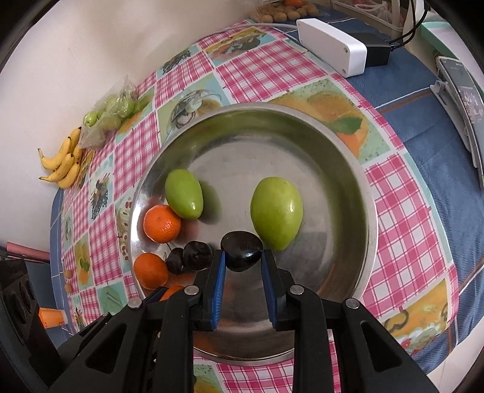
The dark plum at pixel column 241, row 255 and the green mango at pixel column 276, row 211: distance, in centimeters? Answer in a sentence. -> The green mango at pixel column 276, row 211 lies at a distance from the dark plum at pixel column 241, row 255 of about 3.8 centimeters.
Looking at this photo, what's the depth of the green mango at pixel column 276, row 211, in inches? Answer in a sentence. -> The depth of the green mango at pixel column 276, row 211 is 4.9 inches.
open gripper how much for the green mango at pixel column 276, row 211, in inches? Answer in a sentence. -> A gripper closing on the green mango at pixel column 276, row 211 needs an opening of about 1.6 inches.
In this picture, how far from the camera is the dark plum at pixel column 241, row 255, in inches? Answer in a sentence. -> From where the picture was taken, the dark plum at pixel column 241, row 255 is about 4.7 inches away.
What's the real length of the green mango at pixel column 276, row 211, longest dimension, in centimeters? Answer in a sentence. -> The real-world length of the green mango at pixel column 276, row 211 comes to approximately 5.5 centimeters.
